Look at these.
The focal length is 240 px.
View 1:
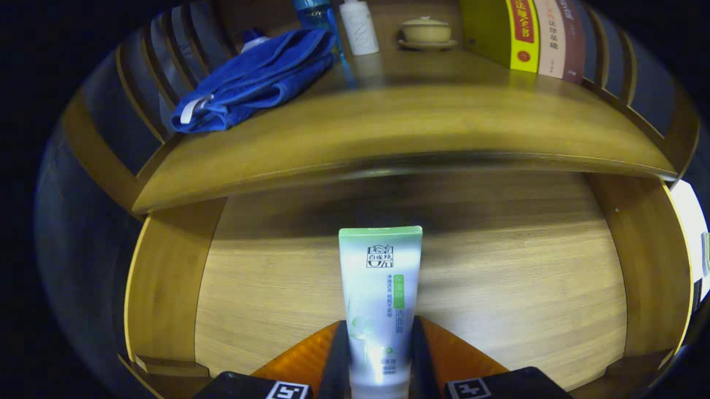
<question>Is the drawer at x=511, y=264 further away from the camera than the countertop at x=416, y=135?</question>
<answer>Yes</answer>
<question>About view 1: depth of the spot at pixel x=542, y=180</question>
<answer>0.229 m</answer>
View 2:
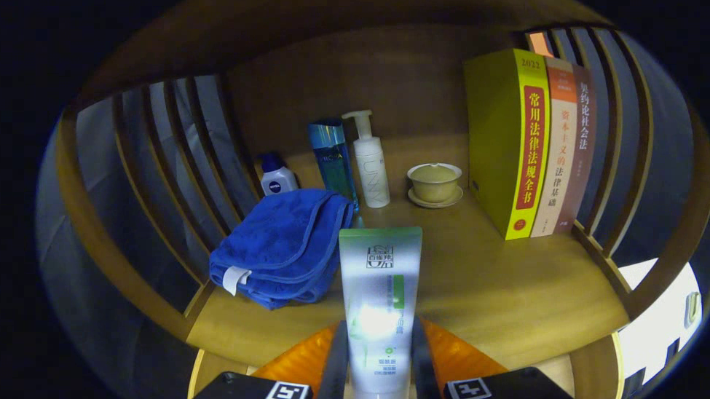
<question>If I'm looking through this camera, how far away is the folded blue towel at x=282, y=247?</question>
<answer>0.248 m</answer>
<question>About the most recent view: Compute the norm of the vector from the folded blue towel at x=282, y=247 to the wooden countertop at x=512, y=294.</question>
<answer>0.255 m</answer>
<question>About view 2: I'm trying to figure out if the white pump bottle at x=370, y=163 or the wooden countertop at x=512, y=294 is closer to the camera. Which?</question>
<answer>The wooden countertop</answer>
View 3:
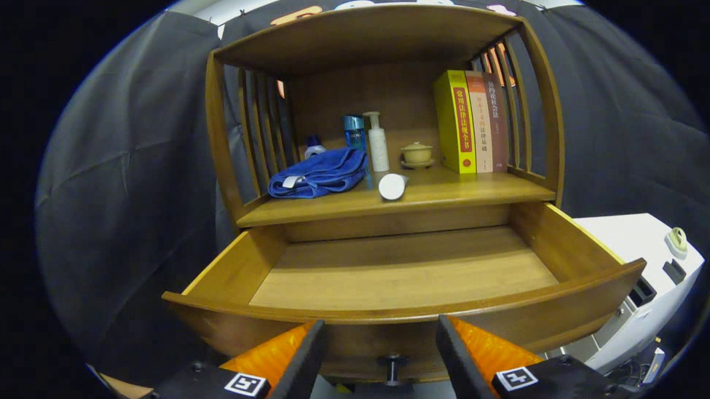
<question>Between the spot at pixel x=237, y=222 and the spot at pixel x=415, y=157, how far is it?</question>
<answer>0.441 m</answer>
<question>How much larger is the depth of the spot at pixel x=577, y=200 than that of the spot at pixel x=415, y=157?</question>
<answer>0.188 m</answer>
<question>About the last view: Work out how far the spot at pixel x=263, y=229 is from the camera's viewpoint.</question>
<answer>0.448 m</answer>
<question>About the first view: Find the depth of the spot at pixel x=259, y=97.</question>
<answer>0.186 m</answer>
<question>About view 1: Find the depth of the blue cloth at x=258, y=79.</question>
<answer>0.166 m</answer>
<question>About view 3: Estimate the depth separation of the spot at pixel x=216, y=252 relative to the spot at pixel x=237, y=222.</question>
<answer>0.452 m</answer>
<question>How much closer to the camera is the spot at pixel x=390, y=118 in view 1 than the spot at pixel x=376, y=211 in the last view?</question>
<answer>0.219 m</answer>
